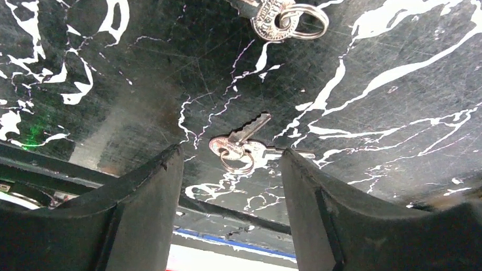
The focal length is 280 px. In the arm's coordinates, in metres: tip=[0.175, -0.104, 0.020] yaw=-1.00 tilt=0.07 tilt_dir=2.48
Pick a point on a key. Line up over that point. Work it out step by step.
Key: pixel (260, 8)
Spot straight below the gripper: (231, 141)
Gap right in the image ~ 0.009 m
Gap up in the image ~ 0.081 m
Image right, in the arm's axes = (cos(yaw), sin(yaw)) = (cos(-1.00), sin(-1.00)) = (0.540, -0.841)
Image up, in the arm's axes = (-sin(yaw), cos(yaw)) = (0.841, 0.540)
Move = gap right * image right + gap up * image up = 0.009 * (0.540, -0.841) + 0.081 * (0.841, 0.540) = (0.073, 0.036) m
Target = tip + move = (0.175, -0.104) + (0.073, 0.036) = (0.248, -0.068) m
Length of the move = sqrt(0.073**2 + 0.036**2) = 0.081 m
Already lined up (within 0.02 m)? 0.081 >= 0.02, so no
